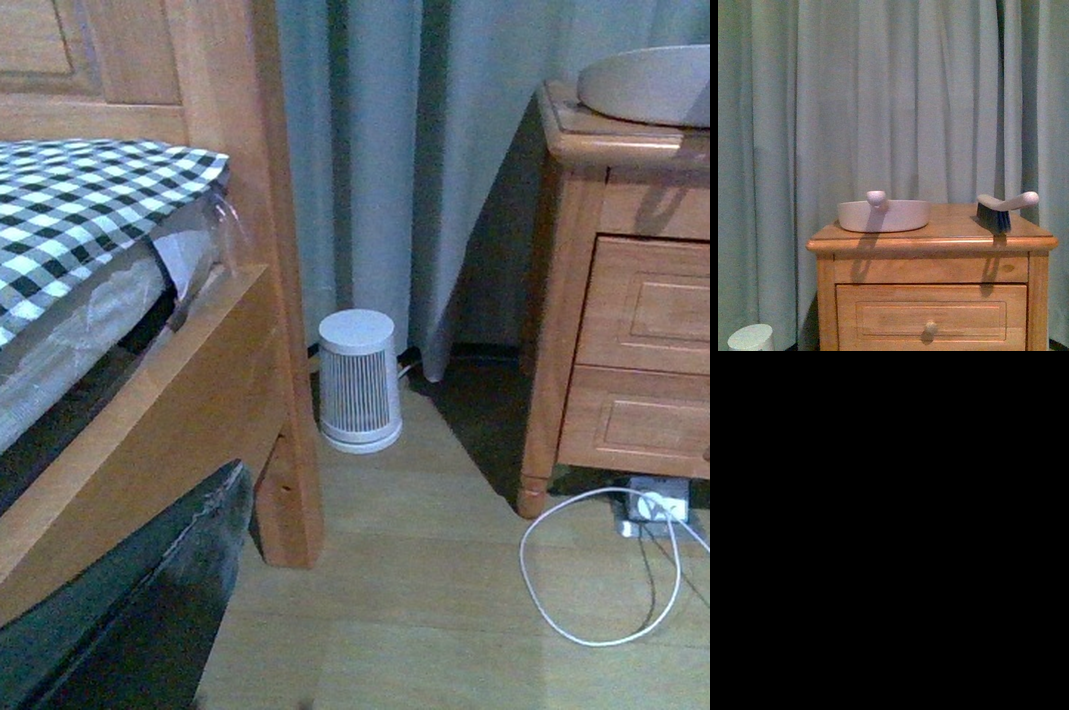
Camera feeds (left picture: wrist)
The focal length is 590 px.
forward TCP travel left to the black-and-white checked cover seen at <47, 222>: 211 mm
gripper lateral delta to the black-and-white checked cover seen at <47, 222>: left: 200 mm
